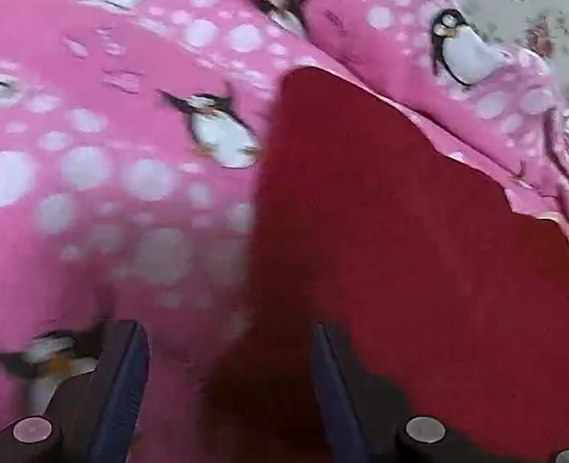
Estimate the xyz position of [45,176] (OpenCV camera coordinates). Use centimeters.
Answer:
(-8.2, -1.8, 16.1)

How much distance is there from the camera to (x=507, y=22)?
0.309 m

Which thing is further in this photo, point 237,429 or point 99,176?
point 99,176

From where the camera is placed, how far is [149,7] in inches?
10.33

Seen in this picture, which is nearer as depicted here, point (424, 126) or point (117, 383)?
point (117, 383)

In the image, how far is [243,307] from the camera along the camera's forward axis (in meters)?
0.178

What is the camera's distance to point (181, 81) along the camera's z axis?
232mm

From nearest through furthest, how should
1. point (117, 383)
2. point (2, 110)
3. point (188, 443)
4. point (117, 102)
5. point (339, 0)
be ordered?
point (117, 383)
point (188, 443)
point (2, 110)
point (117, 102)
point (339, 0)

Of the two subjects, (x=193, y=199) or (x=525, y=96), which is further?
(x=525, y=96)

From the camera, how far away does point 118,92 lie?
0.670 feet

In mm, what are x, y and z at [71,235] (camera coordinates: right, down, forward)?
(-69, 2, 156)

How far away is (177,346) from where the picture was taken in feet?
0.512

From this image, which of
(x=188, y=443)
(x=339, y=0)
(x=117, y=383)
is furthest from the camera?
(x=339, y=0)

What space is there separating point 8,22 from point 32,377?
166 millimetres

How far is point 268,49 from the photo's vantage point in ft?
0.932

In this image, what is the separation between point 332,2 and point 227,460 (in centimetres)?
25.5

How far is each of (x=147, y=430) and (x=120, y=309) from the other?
0.129 feet

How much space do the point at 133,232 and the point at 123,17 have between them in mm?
134

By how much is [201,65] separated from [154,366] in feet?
0.531

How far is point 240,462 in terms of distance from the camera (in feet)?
0.475

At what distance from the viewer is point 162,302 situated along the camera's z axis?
0.162 m

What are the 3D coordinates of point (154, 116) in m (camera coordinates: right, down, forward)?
(-0.055, -0.048, 0.208)

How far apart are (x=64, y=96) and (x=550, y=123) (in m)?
0.299
